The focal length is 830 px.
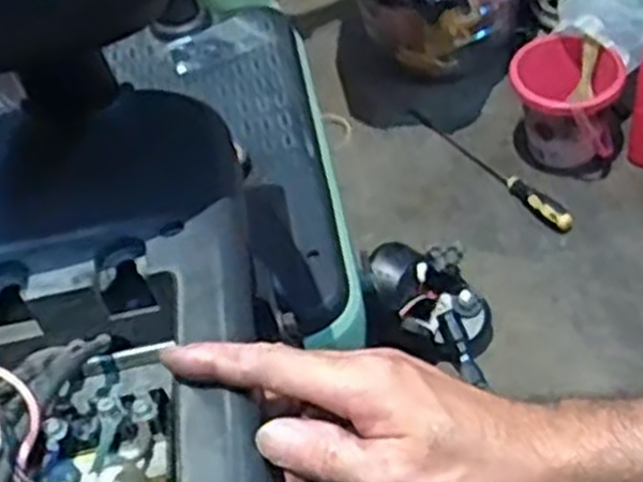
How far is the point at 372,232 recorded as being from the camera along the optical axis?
4.000 ft

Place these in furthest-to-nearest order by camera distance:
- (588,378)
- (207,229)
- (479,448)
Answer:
(588,378) → (207,229) → (479,448)

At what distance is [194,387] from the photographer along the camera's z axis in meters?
0.359

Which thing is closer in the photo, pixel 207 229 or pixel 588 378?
pixel 207 229

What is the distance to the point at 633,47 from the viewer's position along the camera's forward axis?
45.53 inches

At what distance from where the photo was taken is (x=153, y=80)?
3.404 ft

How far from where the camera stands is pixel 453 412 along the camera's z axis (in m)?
0.320

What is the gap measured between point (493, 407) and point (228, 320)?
0.425 ft

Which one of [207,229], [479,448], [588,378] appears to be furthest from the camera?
[588,378]

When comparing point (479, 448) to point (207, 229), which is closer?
point (479, 448)

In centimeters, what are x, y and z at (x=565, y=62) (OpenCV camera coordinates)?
(35.4, -25.9, 121.2)

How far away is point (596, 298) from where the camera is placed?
3.348ft

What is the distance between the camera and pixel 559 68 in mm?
1214

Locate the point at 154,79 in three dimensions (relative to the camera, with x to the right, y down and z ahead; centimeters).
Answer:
(-18.1, -17.7, 103.9)

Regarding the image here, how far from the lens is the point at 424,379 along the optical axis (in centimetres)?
33.2

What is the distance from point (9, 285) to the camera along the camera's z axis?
17.75 inches

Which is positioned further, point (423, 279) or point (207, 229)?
point (423, 279)

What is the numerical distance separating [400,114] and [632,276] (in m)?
0.488

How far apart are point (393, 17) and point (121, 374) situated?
1072 mm

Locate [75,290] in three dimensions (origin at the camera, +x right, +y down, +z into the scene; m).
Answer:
(-0.115, 0.026, 0.429)

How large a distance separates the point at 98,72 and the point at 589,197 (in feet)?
2.666

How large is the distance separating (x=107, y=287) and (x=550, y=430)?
235 millimetres

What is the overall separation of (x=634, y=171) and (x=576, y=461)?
97.2 centimetres
